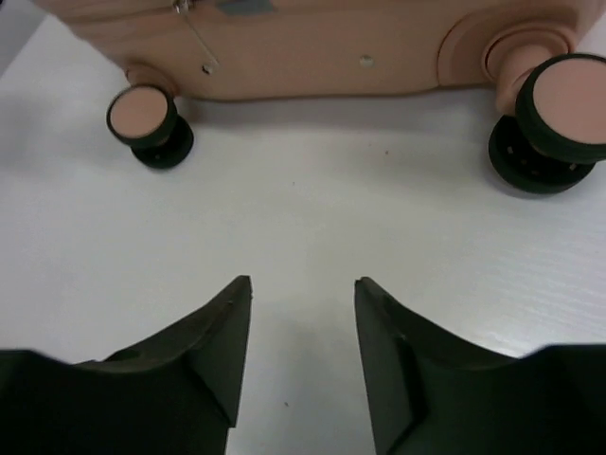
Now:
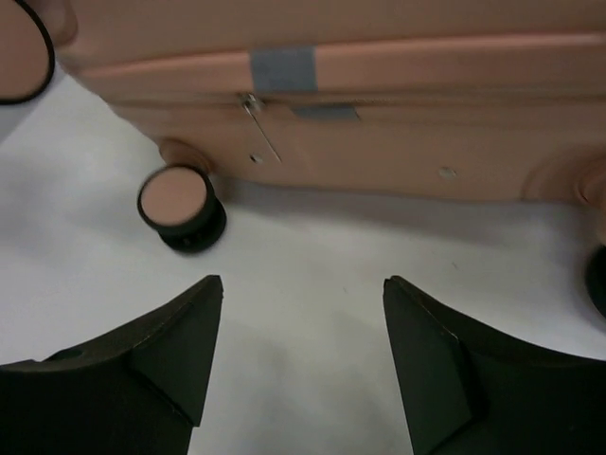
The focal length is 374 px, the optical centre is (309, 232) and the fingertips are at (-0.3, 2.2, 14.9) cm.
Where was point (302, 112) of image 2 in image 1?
[225, 7]
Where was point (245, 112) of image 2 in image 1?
[177, 13]
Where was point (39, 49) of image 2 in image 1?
out of view
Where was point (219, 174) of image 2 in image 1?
[184, 96]
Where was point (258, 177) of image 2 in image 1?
[213, 92]
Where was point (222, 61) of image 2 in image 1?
out of view
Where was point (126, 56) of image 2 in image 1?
out of view
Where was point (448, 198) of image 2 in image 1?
[378, 92]
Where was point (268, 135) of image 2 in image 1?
[204, 39]
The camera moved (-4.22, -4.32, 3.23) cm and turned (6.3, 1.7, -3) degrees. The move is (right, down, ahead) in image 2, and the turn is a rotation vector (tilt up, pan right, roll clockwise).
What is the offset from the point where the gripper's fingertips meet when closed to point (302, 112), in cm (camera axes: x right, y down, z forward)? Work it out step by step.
Match in image 1: (225, 7)
Lens distortion: small
Without the rotation = (225, 7) rotated by (-6.3, -1.7, 3) degrees = (229, 54)
Disparity in x = 229 - 302 = -73 px
Pixels from centre = 229 - 309 = -80 px
Depth = (focal length · move right - pixels from centre · move ahead) / disparity = (374 · (-4.22) - (-80) · 3.23) / (-73) = (-1578.28 - (-258.4)) / (-73) = -1319.88 / (-73) = 18.1 cm
Right of the camera = (x - centre x) · depth / focal length = (302 - 309) · 18.1 / 374 = -0.3 cm
Down from the camera = (y - centre y) · depth / focal length = (112 - 232) · 18.1 / 374 = -5.8 cm
Offset = (right, down, depth) - fingertips = (-0.3, -5.8, 18.1) - (-0.3, 2.2, 14.9) = (0.0, -8.0, 3.2) cm
Between the fingers? no
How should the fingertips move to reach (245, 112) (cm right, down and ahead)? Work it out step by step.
Match in image 1: (177, 13)
Lens distortion: small
Without the rotation = (177, 13) rotated by (-6.3, -1.7, 3) degrees = (182, 57)
Disparity in x = 182 - 245 = -63 px
Pixels from centre = 182 - 309 = -127 px
Depth = (focal length · move right - pixels from centre · move ahead) / disparity = (374 · (-4.22) - (-127) · 3.23) / (-63) = (-1578.28 - (-410.21)) / (-63) = -1168.07 / (-63) = 18.5 cm
Right of the camera = (x - centre x) · depth / focal length = (245 - 309) · 18.5 / 374 = -3.2 cm
Down from the camera = (y - centre y) · depth / focal length = (112 - 232) · 18.5 / 374 = -5.9 cm
Offset = (right, down, depth) - fingertips = (-3.2, -5.9, 18.5) - (-0.3, 2.2, 14.9) = (-2.9, -8.1, 3.6) cm
Between the fingers? no
